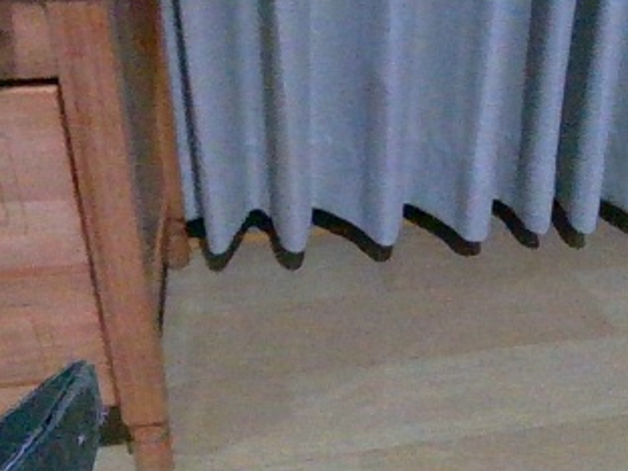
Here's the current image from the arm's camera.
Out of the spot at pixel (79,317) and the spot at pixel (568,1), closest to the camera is the spot at pixel (79,317).
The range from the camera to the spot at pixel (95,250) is 61.5 cm.
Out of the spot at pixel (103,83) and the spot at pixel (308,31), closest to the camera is the spot at pixel (103,83).
